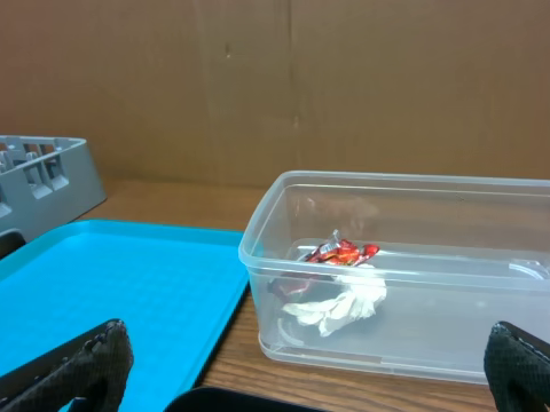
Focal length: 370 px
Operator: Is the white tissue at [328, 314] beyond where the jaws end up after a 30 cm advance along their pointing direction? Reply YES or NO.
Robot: NO.
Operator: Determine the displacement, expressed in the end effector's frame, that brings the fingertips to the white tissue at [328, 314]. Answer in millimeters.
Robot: 16 mm to the right / 126 mm down / 155 mm forward.
